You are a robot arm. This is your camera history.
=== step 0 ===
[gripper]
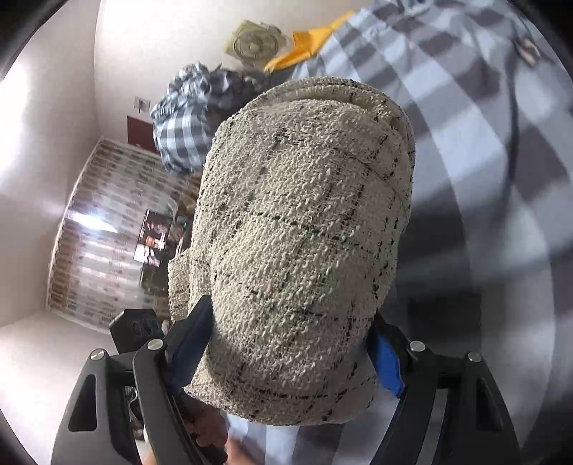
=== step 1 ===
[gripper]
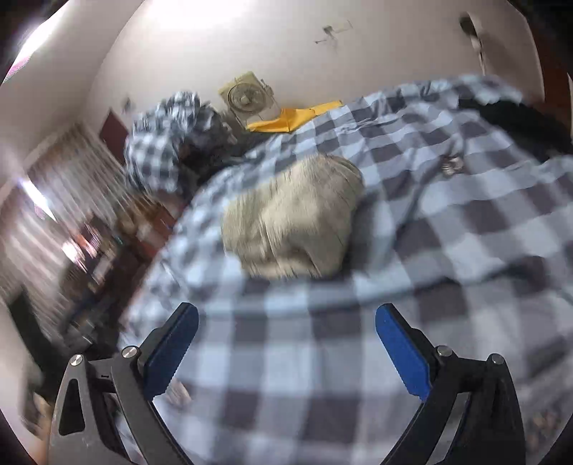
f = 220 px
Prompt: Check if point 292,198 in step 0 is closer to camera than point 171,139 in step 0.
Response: yes

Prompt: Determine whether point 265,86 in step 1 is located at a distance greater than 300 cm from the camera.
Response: no

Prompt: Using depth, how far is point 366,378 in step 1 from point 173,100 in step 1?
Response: 175 cm

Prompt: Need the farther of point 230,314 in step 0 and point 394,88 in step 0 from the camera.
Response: It's point 394,88 in step 0.

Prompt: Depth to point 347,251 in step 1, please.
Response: Roughly 30 cm from the viewpoint.

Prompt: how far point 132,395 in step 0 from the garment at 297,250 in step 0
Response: Around 18 cm, point to point.

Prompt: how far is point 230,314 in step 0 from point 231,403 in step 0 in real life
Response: Somewhere around 5 cm.

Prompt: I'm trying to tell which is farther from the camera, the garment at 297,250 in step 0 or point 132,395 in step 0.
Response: Point 132,395 in step 0, by depth.

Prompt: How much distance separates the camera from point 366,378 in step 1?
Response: It's about 19 cm away.

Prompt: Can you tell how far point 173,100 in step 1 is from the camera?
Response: Maybe 117 cm.

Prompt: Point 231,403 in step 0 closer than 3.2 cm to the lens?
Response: no

